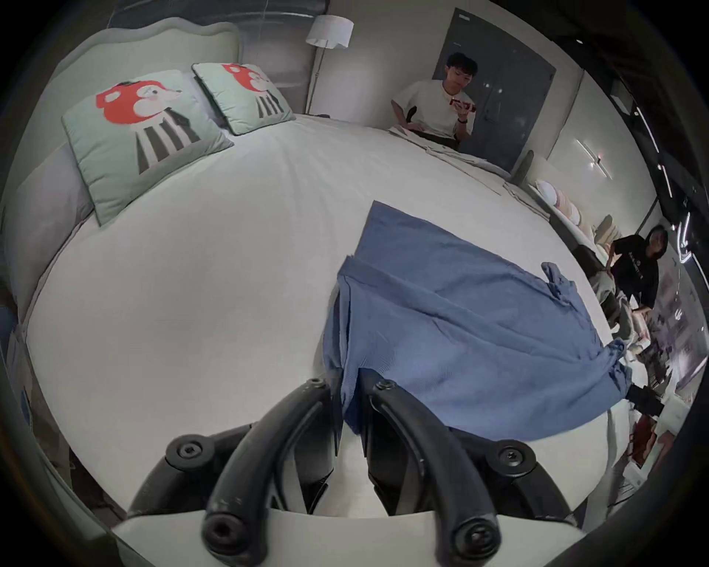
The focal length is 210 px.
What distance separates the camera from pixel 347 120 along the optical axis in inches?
79.55

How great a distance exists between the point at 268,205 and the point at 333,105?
252.7 cm

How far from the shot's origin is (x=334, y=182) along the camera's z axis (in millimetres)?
383

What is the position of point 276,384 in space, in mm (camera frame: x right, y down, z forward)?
(-65, 84, 154)

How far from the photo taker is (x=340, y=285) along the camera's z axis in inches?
8.54

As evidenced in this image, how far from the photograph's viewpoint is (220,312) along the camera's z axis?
0.179 metres

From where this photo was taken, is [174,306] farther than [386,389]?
Yes

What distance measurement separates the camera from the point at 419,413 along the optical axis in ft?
0.214

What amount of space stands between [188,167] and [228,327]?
17.94 inches

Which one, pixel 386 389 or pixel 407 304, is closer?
pixel 386 389

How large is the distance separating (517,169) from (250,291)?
336.9 cm

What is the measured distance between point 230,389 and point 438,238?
33.2 cm

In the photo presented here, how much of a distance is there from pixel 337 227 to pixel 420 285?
5.52 inches

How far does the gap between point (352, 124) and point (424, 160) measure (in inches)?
19.26

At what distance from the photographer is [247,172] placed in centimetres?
35.6

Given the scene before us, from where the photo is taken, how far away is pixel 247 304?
19.2 cm

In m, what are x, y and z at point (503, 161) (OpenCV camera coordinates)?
(2.003, -1.646, 2.058)

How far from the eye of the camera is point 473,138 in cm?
196.7

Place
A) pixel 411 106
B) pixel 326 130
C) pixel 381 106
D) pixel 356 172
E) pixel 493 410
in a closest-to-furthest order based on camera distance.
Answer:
pixel 493 410, pixel 356 172, pixel 326 130, pixel 411 106, pixel 381 106

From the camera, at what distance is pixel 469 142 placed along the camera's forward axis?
6.627ft

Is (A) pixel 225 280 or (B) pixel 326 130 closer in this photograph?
(A) pixel 225 280

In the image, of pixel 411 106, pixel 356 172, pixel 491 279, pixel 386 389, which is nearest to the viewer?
pixel 386 389

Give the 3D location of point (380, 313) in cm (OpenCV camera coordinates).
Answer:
(2.4, 3.0, 20.0)
